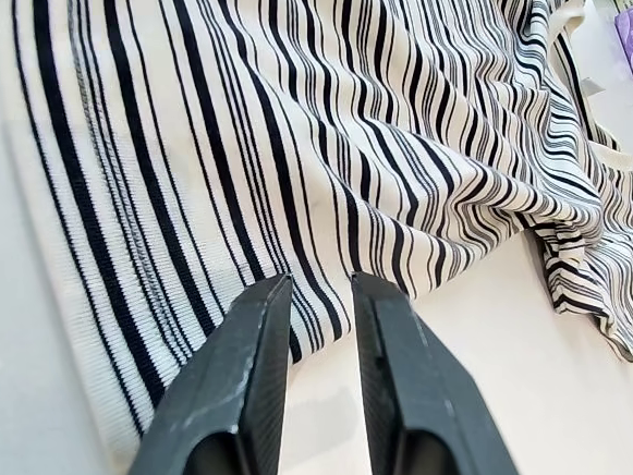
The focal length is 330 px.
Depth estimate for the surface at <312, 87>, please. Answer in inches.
6.0

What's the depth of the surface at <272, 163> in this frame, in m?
0.126

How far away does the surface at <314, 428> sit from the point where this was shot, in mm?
103

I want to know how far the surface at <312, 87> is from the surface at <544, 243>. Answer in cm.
19.2

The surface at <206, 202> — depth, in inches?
4.4

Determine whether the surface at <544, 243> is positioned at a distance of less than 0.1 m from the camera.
No.

